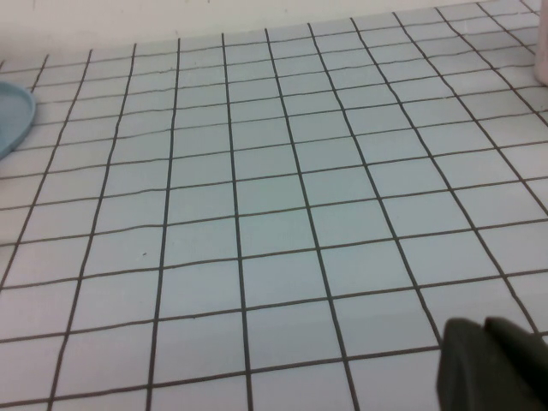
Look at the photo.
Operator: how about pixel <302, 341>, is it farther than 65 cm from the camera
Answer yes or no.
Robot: No
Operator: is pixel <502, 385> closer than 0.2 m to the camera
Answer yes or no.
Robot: Yes
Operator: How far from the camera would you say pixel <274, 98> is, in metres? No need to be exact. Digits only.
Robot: 0.44
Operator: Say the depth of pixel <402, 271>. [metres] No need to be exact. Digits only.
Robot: 0.29
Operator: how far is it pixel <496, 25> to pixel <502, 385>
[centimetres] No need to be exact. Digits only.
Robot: 52
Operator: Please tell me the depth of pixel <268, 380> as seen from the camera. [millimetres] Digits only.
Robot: 244
